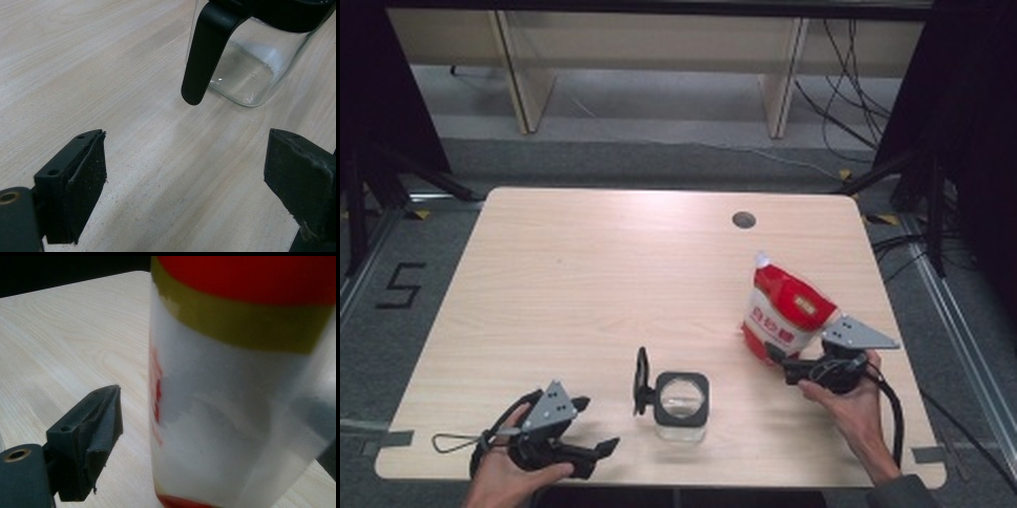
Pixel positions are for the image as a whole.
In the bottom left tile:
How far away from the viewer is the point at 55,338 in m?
0.348

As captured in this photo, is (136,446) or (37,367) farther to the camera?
(37,367)

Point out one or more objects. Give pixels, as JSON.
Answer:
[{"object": "pouch", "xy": [237, 386]}]

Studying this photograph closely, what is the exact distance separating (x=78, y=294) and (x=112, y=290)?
0.243 feet

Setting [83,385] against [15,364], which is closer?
[83,385]

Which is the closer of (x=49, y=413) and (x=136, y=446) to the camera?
(x=136, y=446)

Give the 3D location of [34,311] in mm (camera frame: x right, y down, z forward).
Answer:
(-251, -134, 449)

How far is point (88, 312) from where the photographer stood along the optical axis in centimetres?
43.0

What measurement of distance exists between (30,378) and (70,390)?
5.9 cm

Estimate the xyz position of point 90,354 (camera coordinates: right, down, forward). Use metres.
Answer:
(-0.099, -0.036, 0.304)

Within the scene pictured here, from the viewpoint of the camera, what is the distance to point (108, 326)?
371mm

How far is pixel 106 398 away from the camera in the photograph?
0.083 m

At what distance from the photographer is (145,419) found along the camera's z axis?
202mm

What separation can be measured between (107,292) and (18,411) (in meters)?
0.384

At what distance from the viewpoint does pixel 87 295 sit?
1.688ft

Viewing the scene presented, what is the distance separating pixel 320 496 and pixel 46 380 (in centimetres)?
27.2

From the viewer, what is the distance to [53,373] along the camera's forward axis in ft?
0.889

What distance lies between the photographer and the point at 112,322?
1.268ft
